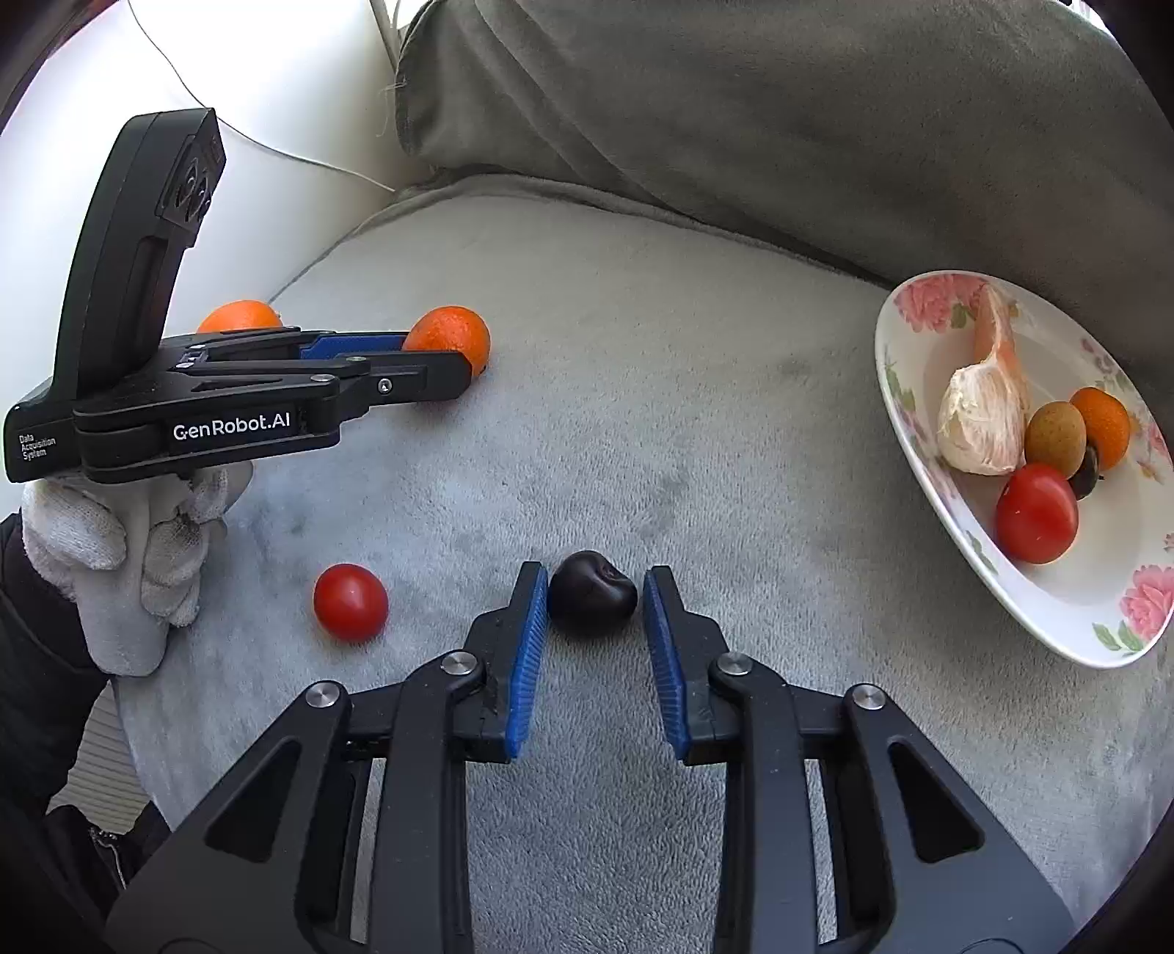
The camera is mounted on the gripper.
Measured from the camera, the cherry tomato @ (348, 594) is 11.8 centimetres away.
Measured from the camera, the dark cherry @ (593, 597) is 11.3 centimetres away.
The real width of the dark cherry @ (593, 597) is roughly 2.2 centimetres.
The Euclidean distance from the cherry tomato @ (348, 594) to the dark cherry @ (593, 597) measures 7.3 centimetres.
